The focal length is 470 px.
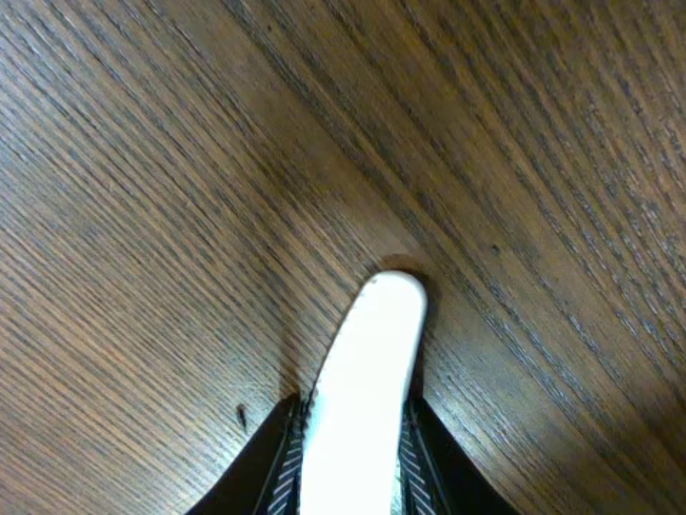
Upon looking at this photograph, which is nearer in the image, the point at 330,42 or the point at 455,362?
the point at 330,42

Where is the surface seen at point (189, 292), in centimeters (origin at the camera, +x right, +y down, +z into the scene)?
(-2.8, 0.6, 8.5)

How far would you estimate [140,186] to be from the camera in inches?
3.05

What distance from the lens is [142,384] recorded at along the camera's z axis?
9.3 centimetres

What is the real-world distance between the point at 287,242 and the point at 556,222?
0.150 feet

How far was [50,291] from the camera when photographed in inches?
3.37

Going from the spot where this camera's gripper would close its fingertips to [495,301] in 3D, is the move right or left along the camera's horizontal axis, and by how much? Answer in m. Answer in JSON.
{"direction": "right", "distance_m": 0.026}

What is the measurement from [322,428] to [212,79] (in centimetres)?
6.7

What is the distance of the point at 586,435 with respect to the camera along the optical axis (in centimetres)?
9.5

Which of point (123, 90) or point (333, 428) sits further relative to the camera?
point (333, 428)

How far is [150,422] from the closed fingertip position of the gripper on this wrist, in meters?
0.04

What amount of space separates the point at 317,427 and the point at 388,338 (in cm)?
2.5

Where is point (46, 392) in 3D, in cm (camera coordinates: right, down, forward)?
(-6.0, 2.7, 9.5)

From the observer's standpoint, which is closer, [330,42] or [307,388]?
[330,42]

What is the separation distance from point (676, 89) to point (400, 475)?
0.08 m

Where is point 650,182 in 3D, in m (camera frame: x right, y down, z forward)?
(0.051, -0.012, 0.074)

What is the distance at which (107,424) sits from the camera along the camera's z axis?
0.320 ft

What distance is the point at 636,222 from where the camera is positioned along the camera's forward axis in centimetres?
7.7

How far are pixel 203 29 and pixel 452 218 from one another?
4.8 cm

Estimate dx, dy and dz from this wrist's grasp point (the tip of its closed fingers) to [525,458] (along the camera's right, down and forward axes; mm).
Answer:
(37, 9, 3)

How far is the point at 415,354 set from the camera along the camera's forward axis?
8.7 centimetres

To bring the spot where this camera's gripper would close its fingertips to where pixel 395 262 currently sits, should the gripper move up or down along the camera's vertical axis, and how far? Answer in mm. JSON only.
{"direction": "up", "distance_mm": 33}

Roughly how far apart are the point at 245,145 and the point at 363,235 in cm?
2.4

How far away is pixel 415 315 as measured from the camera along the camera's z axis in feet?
0.28

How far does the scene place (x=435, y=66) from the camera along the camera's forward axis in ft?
0.23
